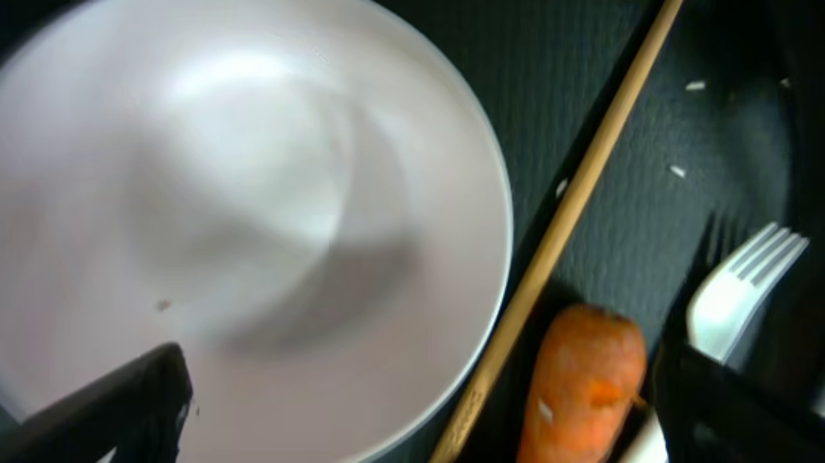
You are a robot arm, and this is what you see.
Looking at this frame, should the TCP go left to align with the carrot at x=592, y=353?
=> no
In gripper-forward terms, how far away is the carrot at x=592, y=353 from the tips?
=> To be level with the carrot at x=592, y=353, the gripper must still advance 4.6 cm.
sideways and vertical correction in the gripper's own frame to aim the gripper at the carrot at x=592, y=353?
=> To center the carrot at x=592, y=353 on the tool axis, the gripper moves 5.5 cm right and 4.0 cm down.
